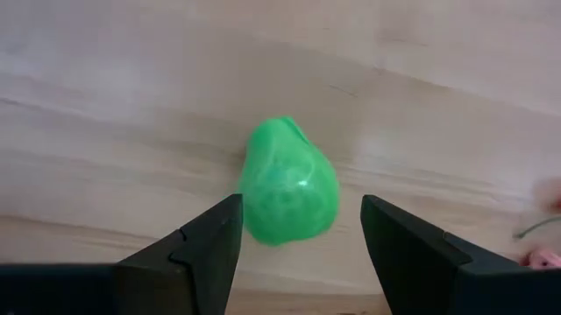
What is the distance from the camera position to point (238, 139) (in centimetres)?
15.8

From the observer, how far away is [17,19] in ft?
0.438

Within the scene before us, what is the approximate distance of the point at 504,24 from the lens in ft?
0.506

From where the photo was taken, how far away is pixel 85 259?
16.9 cm

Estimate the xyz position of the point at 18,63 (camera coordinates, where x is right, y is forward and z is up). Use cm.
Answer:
(-13.0, 13.8, 4.8)

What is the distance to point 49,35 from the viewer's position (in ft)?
0.448

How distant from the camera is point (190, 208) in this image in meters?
0.166

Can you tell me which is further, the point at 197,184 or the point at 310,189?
the point at 197,184

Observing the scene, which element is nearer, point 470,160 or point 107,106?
point 107,106

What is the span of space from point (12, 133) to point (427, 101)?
225 mm

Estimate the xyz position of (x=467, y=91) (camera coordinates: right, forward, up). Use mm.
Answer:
(107, 162, 40)

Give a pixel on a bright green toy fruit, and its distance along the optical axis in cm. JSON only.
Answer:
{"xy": [287, 183], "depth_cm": 11.4}

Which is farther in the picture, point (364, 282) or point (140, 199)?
point (364, 282)

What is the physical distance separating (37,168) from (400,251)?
18.3cm

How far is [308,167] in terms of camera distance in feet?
0.388

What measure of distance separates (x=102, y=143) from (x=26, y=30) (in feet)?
0.203

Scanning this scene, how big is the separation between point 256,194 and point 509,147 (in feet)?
0.536

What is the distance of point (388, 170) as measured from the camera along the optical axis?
17.0 cm
